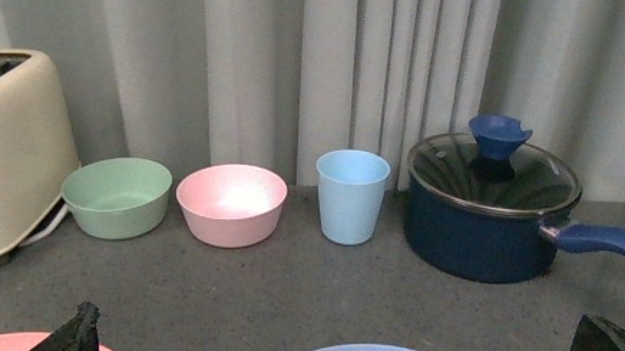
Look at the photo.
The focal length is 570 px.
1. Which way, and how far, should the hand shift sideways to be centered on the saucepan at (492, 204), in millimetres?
right by 177 mm
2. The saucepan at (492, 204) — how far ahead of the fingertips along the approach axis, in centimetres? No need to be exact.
37 cm
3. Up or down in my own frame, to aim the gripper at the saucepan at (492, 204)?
down
